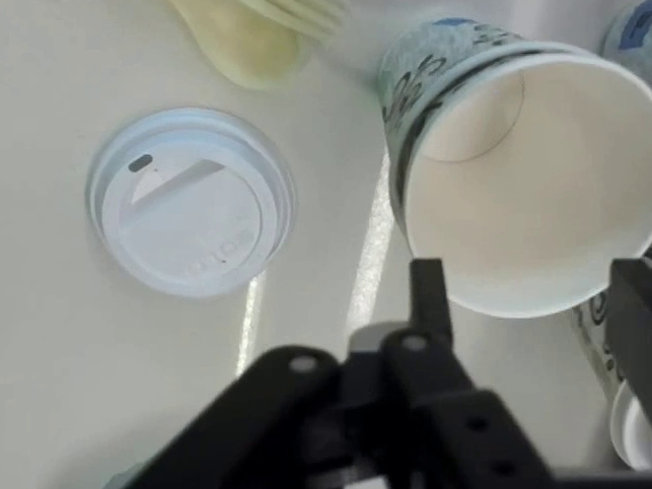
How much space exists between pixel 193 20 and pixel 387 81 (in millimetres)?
83

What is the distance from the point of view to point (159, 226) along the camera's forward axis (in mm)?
340

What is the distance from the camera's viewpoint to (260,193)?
13.24 inches

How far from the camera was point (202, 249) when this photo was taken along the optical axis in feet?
1.138

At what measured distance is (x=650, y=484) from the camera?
0.304ft

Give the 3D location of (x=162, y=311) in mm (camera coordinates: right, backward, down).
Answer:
(-80, -382, 33)

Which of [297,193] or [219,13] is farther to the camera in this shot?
[297,193]

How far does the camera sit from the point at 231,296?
0.383m

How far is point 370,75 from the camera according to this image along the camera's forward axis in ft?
1.090

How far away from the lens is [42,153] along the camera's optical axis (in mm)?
336

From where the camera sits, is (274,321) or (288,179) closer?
(288,179)

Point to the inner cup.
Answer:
(545, 190)

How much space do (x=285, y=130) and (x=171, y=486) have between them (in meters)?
0.259

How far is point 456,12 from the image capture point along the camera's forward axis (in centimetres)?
32.2

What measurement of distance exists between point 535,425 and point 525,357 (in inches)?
2.17

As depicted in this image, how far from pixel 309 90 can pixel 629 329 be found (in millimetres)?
213

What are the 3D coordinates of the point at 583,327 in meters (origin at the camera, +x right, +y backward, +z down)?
(0.123, -0.348, 0.040)
